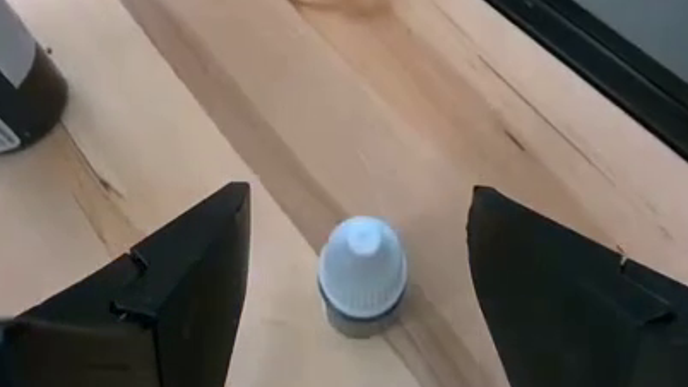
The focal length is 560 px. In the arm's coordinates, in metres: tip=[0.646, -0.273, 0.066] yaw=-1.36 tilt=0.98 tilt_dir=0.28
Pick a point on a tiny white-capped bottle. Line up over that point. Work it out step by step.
Tiny white-capped bottle: pixel (361, 271)
Spot straight below the gripper: (370, 214)
Offset right in the image ≈ -0.002 m
Offset up in the image ≈ -0.011 m
Image right, in the arm's axes = (cos(yaw), sin(yaw)) = (cos(-1.36), sin(-1.36)) = (0.209, -0.978)
Image up, in the arm's axes = (-sin(yaw), cos(yaw)) = (0.978, 0.209)
Move = offset right × image right + offset up × image up = -0.002 × (0.209, -0.978) + (-0.011) × (0.978, 0.209) = (-0.011, 0.000) m
Target = tip + move = (0.646, -0.273) + (-0.011, 0.000) = (0.635, -0.273) m
Distance to move = √((-0.011)² + 0.000²) = 0.011 m
Lined up before moving (within 0.02 m)? 0.011 < 0.02, so yes
